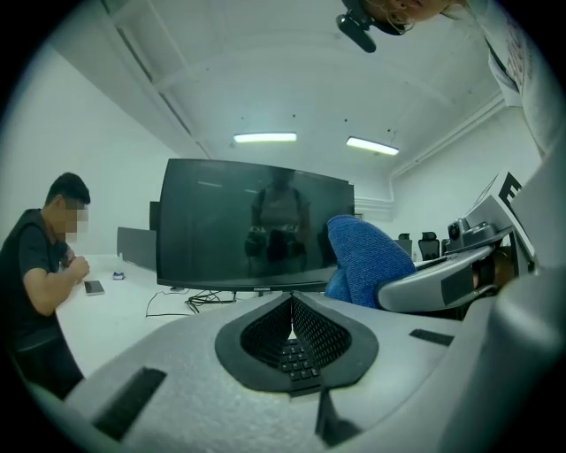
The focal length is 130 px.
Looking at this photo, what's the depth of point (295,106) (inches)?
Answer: approximately 77.4 in
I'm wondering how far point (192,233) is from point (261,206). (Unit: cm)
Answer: approximately 19.8 cm
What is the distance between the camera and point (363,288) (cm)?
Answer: approximately 9.4 cm
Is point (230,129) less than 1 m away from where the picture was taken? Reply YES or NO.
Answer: NO
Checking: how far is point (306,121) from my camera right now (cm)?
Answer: approximately 229.4 cm
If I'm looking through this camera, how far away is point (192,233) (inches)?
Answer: approximately 12.1 in
